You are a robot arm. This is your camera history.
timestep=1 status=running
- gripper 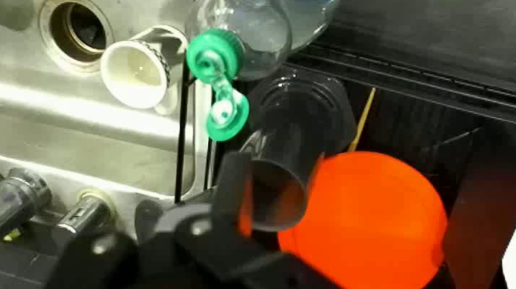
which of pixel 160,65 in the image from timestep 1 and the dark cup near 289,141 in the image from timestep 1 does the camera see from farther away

pixel 160,65 in the image from timestep 1

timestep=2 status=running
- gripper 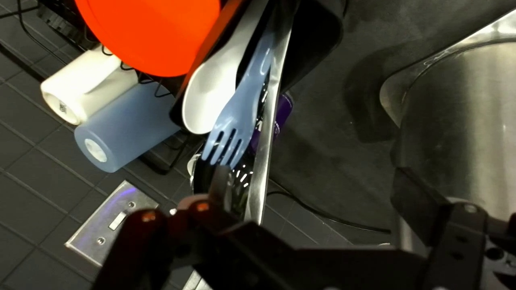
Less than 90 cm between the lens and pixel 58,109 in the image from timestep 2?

yes

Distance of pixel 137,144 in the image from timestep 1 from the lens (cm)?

71.7

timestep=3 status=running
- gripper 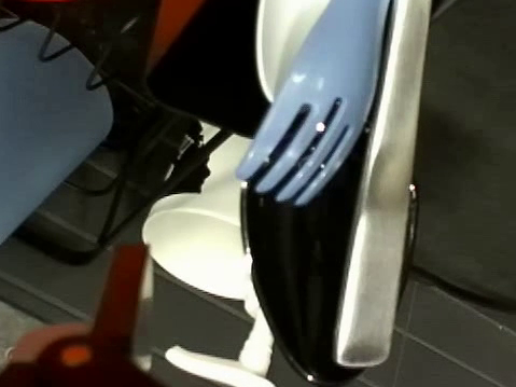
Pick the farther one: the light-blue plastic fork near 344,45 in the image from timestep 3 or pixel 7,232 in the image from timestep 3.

pixel 7,232 in the image from timestep 3

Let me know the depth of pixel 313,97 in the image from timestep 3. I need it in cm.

19.4

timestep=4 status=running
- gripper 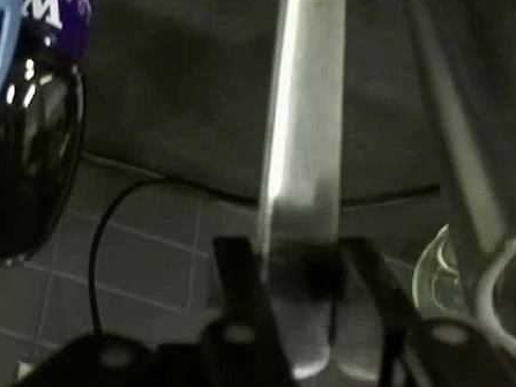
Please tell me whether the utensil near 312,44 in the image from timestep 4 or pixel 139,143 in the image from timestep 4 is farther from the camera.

pixel 139,143 in the image from timestep 4

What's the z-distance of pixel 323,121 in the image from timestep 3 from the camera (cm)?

19.6

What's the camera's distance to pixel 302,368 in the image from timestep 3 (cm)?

23.3

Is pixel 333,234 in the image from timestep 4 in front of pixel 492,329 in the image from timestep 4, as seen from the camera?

yes

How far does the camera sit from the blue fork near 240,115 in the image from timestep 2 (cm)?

20.2

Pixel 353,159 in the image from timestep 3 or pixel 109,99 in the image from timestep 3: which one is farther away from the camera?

pixel 109,99 in the image from timestep 3

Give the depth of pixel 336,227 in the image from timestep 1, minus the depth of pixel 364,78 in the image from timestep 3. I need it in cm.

29.4

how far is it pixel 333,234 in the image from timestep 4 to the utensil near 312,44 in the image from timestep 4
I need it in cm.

3.7

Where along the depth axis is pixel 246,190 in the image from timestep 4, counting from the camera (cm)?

60.9

